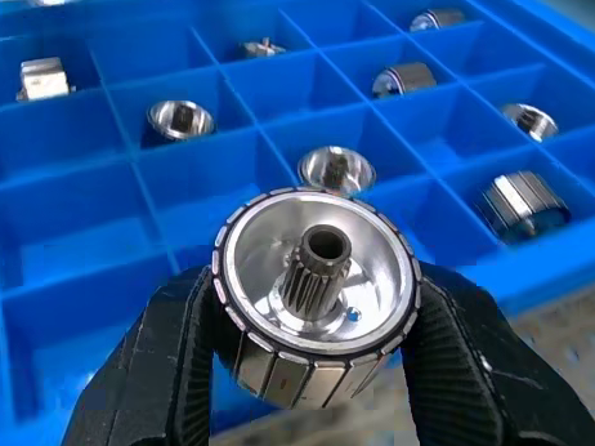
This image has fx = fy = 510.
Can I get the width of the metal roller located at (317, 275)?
3.4 cm

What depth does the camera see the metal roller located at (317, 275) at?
8.1 cm

